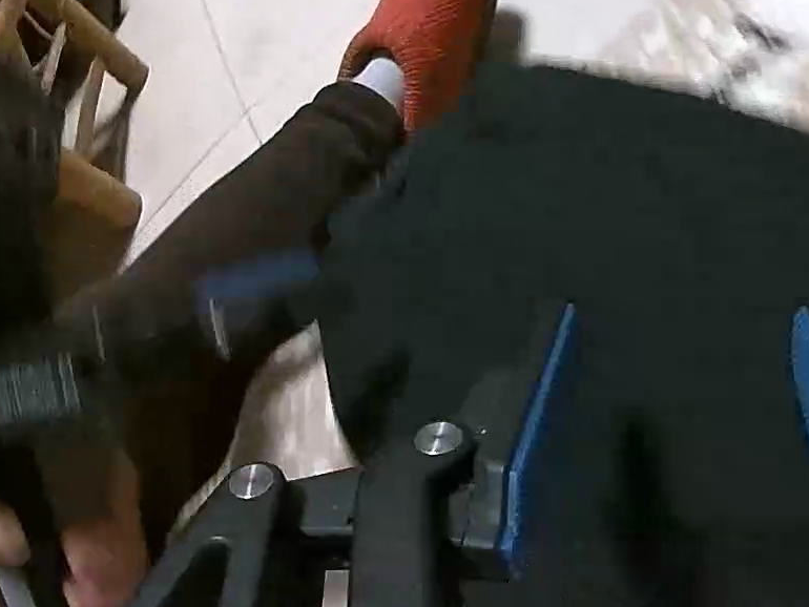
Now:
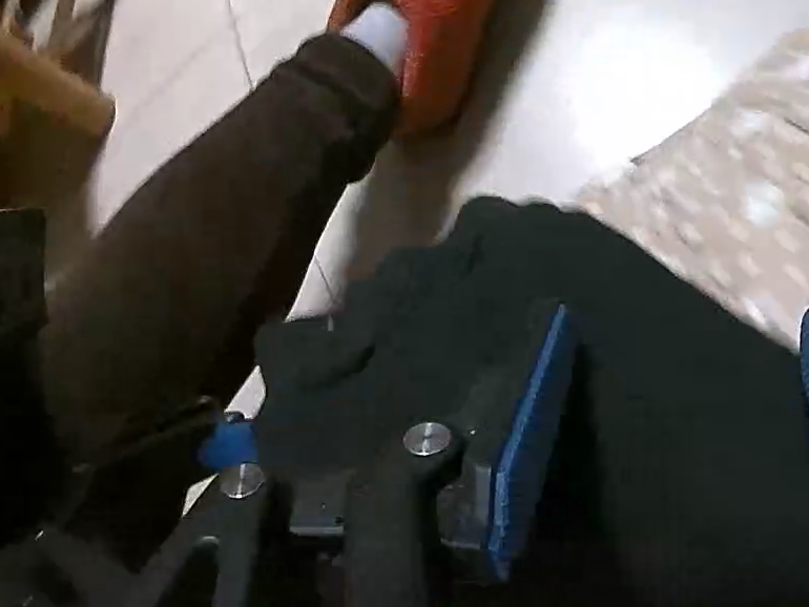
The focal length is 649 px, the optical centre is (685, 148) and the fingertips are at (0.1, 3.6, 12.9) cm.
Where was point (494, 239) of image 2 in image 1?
[486, 104]
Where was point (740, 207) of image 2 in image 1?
[642, 47]
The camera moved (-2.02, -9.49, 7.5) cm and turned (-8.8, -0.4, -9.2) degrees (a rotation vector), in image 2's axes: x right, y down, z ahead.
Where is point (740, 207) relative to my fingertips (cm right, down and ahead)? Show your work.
Same point in image 1: (642, 47)
Lens distortion: small
Without the rotation = (642, 47) rotated by (8.8, 0.4, 9.2) degrees = (671, -63)
Disparity in y = -63 - 207 = -270 px
Pixels from centre = -63 - 148 = -211 px
Depth = (focal length · move down - pixels from centre · move ahead) / disparity = (649 · (-9.49) - (-211) · 7.5) / (-270) = (-6159.01 - (-1582.5)) / (-270) = -4576.51 / (-270) = 17.0 cm
Right of the camera = (x - centre x) · depth / focal length = (740 - 685) · 17.0 / 649 = 1.4 cm
Down from the camera = (y - centre y) · depth / focal length = (207 - 148) · 17.0 / 649 = 1.5 cm
Offset = (right, down, depth) - fingertips = (1.4, 1.5, 17.0) - (0.1, 3.6, 12.9) = (1.3, -2.1, 4.1) cm
Is that point where the fingertips would close? no
